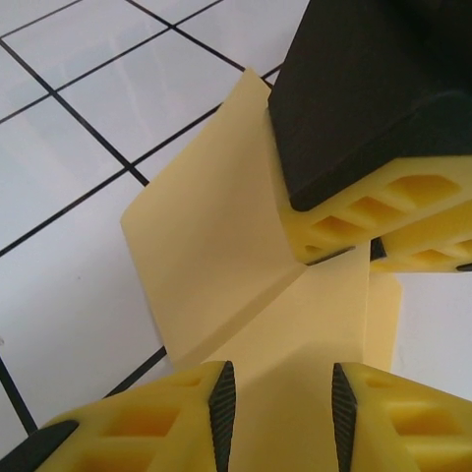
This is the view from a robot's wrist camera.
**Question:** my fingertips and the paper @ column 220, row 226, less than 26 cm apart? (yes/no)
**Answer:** Yes.

